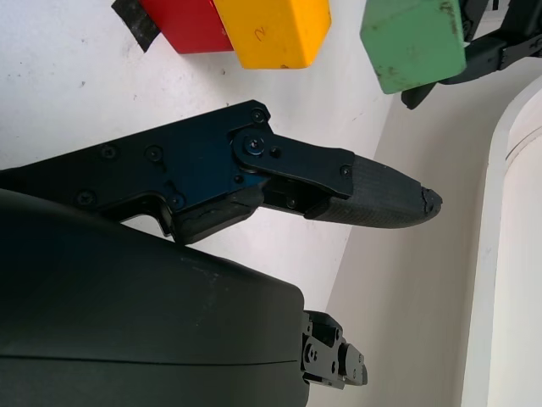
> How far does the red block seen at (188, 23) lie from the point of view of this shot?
7.6in
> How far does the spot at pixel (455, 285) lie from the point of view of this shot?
31.2in
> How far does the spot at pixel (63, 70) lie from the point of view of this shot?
6.5in
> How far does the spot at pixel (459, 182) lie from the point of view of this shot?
36.0in
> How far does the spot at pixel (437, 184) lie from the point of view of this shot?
36.8in
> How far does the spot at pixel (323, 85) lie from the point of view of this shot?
17.5in
